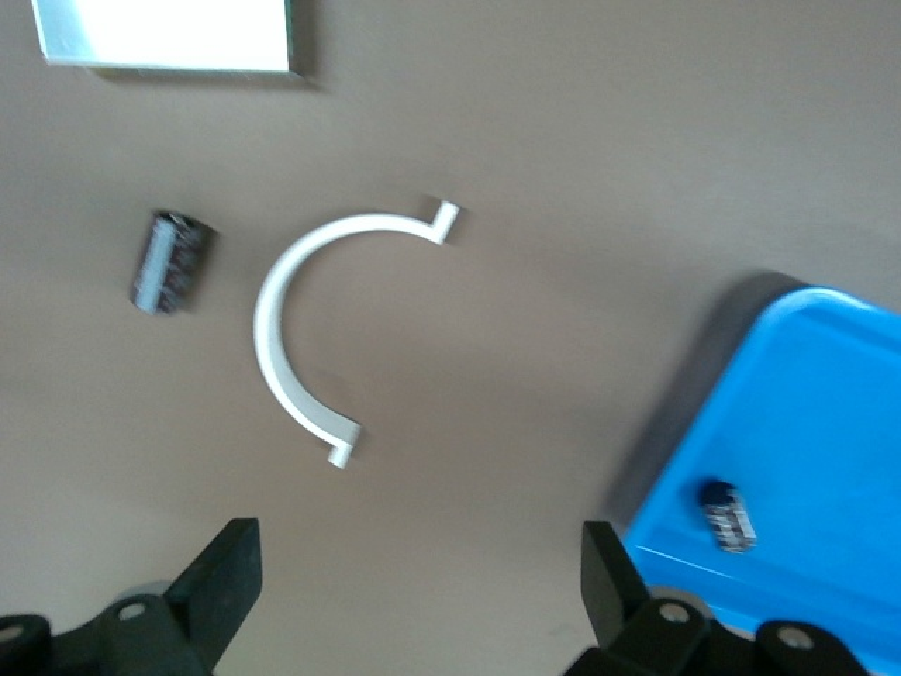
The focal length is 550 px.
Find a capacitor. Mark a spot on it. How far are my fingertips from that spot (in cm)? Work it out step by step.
Where the fingertips would meet: at (420, 550), depth: about 16.4 cm
Capacitor: at (176, 242), depth: about 33.1 cm
Forward = object depth - fingertip depth = 33.1 - 16.4 = 16.7 cm
Right of the fingertips: about -15.9 cm
Down from the fingertips: about -12.4 cm
Total distance = sqrt(forward^2 + right^2 + down^2) = sqrt(16.7^2 + (-15.9)^2 + (-12.4)^2) = 26.2 cm
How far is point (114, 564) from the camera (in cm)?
44.8
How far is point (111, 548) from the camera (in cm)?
44.3
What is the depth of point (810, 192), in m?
0.348
